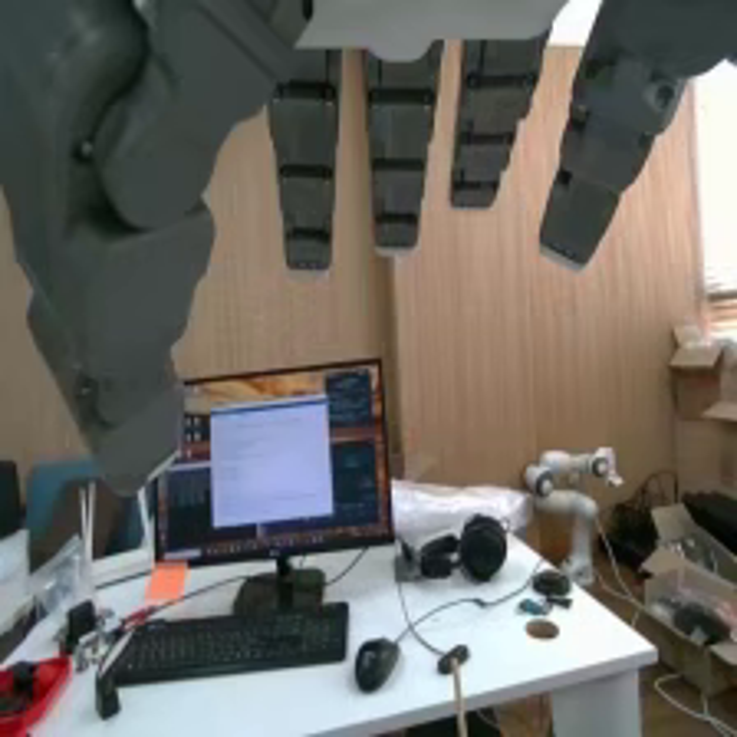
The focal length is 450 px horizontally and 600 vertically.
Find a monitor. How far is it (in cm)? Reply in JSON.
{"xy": [294, 462], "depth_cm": 101.7}
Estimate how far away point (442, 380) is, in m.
2.572
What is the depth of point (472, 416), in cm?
260.2
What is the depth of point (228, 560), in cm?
99.0
